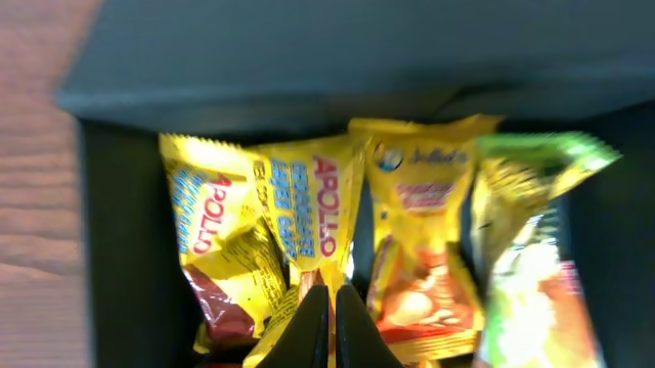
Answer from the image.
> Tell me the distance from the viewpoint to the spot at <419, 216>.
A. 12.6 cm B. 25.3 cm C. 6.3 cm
A
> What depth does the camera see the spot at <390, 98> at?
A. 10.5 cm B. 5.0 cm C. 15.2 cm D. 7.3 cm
A
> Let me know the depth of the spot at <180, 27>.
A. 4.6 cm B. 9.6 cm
B
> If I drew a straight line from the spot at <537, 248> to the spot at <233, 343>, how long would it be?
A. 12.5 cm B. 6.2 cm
A
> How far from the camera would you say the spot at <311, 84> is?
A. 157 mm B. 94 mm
B
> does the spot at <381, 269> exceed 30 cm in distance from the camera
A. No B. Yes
A
